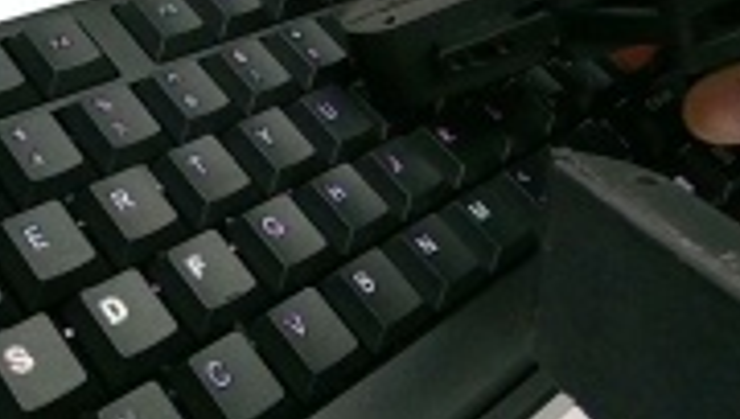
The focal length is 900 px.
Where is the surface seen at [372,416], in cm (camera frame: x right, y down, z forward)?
(-0.1, 3.6, 16.2)

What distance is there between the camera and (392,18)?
0.204 metres

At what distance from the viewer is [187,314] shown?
0.522 feet

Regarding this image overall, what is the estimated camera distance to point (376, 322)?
17.3 centimetres

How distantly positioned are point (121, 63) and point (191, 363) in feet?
0.239

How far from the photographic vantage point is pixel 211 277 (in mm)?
162

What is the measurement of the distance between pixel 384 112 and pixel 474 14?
1.17 inches

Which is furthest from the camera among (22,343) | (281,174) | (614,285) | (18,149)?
(281,174)

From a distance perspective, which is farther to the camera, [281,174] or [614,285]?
[281,174]

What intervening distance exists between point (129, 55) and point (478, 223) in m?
0.084

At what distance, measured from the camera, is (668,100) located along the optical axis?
0.852 ft

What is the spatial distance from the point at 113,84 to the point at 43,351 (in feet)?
0.218

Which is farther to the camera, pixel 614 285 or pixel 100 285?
pixel 100 285

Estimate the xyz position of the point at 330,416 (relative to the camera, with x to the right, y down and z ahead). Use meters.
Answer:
(-0.007, 0.036, 0.158)

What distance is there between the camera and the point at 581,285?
0.326 ft

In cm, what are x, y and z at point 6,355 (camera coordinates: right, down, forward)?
(-5.8, 2.4, 13.6)

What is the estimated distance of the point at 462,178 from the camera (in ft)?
0.688

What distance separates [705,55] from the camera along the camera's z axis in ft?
0.615

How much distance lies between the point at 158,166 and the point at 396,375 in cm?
6.1

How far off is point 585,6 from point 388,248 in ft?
0.214

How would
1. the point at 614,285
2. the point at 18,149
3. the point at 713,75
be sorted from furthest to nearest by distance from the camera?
the point at 713,75, the point at 18,149, the point at 614,285

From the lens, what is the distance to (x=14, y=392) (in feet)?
0.438

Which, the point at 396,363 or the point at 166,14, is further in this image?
the point at 166,14
